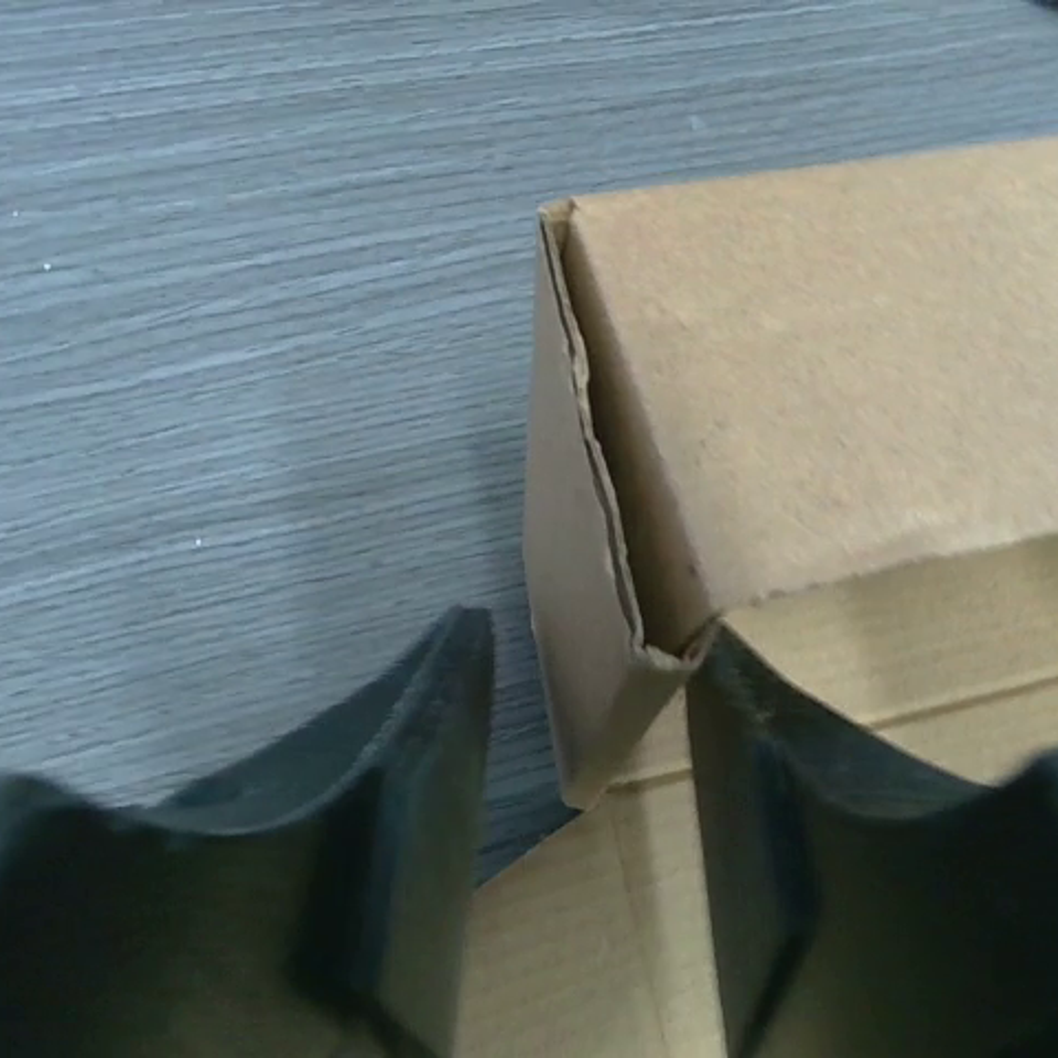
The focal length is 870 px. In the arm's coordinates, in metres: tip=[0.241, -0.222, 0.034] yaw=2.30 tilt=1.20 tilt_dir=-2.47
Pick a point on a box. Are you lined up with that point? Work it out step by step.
Box: pixel (951, 419)
Spot straight below the gripper: (588, 639)
Gap right in the picture ≈ 0.026 m
Gap up in the picture ≈ 0.009 m
Picture right, in the arm's axes = (cos(yaw), sin(yaw)) = (cos(2.30), sin(2.30)) = (-0.666, 0.746)
Picture up, in the arm's axes = (-sin(yaw), cos(yaw)) = (-0.746, -0.666)
Move = gap right × picture right + gap up × picture up = 0.026 × (-0.666, 0.746) + 0.009 × (-0.746, -0.666) = (-0.024, 0.013) m
New position = tip + move = (0.241, -0.222) + (-0.024, 0.013) = (0.217, -0.209) m
Length of the move = √((-0.024)² + 0.013²) = 0.027 m
Lined up (within 0.02 m)? 0.027 ≥ 0.02, so no
